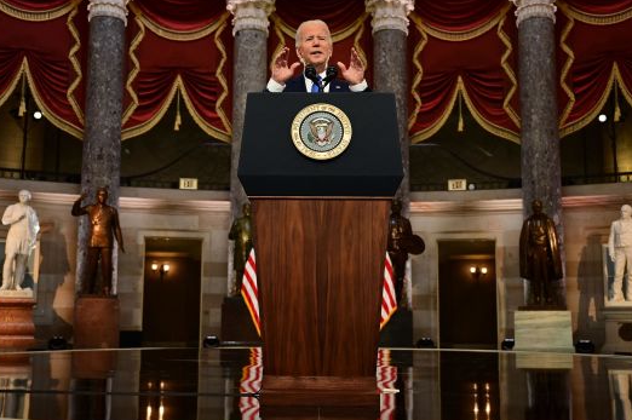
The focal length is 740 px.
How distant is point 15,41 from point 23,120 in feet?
16.1

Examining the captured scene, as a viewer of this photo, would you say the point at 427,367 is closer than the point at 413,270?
Yes

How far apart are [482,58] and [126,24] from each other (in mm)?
7384

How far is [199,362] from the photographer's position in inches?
265

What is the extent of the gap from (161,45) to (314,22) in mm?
12412

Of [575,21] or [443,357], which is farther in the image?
[575,21]

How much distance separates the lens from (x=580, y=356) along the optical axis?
26.2ft

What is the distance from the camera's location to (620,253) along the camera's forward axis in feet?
43.2

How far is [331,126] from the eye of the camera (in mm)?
3415

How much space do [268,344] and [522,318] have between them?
9012 mm

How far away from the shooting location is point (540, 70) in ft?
47.5

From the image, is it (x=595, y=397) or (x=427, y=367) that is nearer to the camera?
(x=595, y=397)

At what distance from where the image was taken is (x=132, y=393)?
3.83m

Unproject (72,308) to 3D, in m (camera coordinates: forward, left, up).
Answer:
(14.70, 4.86, -1.96)

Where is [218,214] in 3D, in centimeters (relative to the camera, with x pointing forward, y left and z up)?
(1574, 208, -10)

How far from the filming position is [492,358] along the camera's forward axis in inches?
295

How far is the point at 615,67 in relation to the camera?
48.2ft

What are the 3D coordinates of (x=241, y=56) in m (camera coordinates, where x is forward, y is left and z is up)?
(15.11, 1.52, 3.13)

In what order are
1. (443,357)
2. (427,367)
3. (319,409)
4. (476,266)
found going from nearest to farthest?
1. (319,409)
2. (427,367)
3. (443,357)
4. (476,266)

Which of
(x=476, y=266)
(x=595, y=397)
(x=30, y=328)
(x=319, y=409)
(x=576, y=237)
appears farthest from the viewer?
(x=476, y=266)

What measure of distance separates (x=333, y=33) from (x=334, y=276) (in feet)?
44.0

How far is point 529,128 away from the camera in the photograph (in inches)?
569

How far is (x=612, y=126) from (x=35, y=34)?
13.9 m
